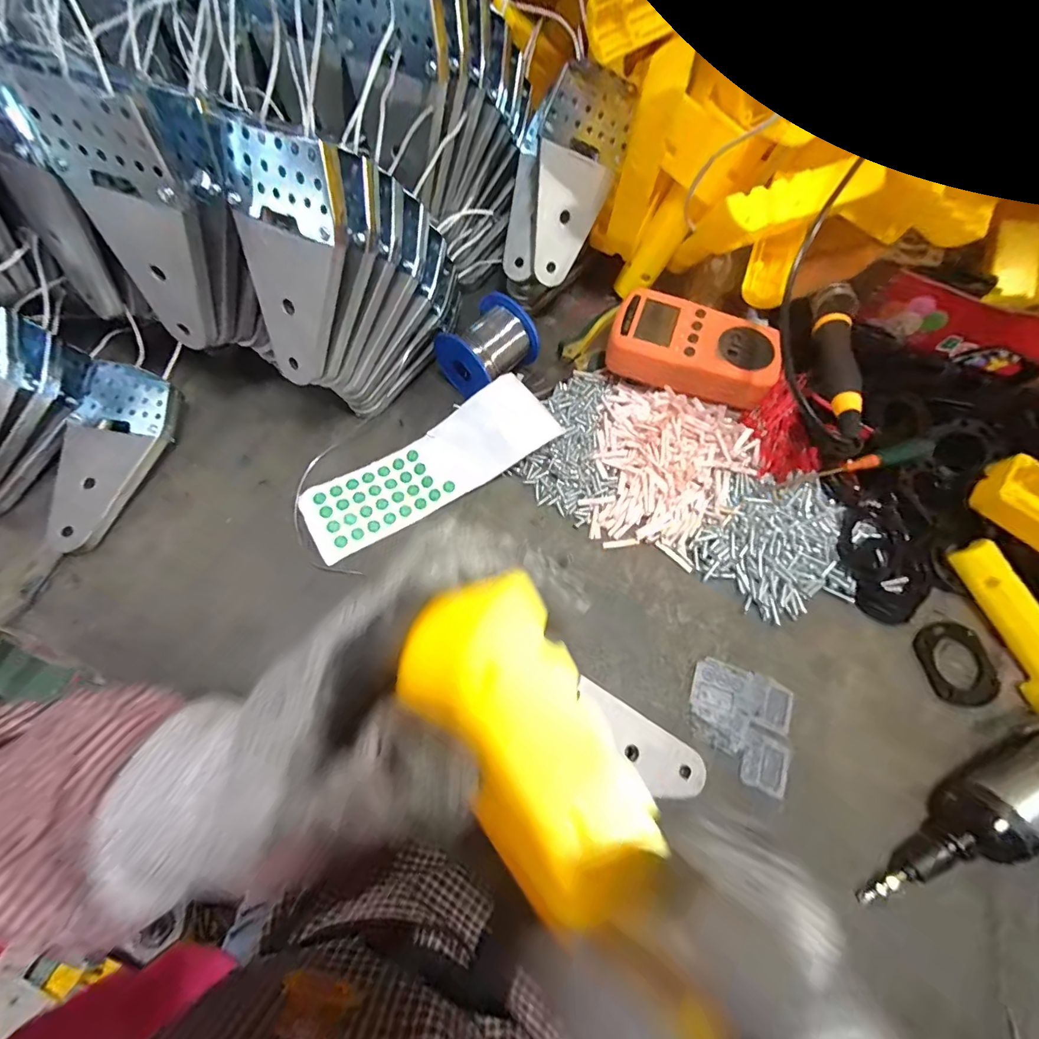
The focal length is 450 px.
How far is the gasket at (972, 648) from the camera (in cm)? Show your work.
Endpoints: (932, 622), (980, 707)
Actual size ~ 7.1 cm
Apparent size = sqrt((980 - 932)**2 + (707 - 622)**2) = 98 px
Depth = focal length * actual size / apparent size = 450 * 7.1 / 98 = 32.6 cm
